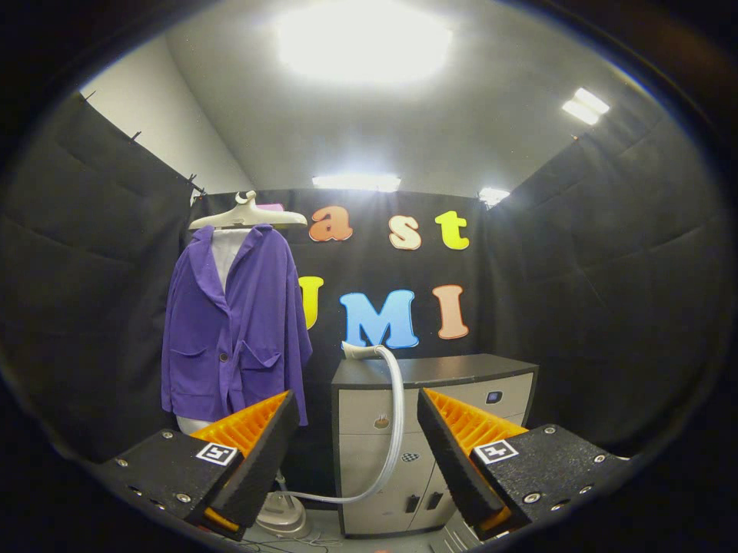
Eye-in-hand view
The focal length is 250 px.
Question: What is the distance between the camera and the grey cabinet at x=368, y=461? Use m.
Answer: 0.45 m

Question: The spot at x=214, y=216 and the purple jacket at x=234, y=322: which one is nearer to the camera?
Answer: The purple jacket at x=234, y=322

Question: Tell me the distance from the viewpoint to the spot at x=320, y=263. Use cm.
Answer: 123 cm

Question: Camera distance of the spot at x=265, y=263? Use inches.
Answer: 24 in

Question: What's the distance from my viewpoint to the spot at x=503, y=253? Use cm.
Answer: 115 cm

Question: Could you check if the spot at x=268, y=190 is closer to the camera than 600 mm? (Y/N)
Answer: N

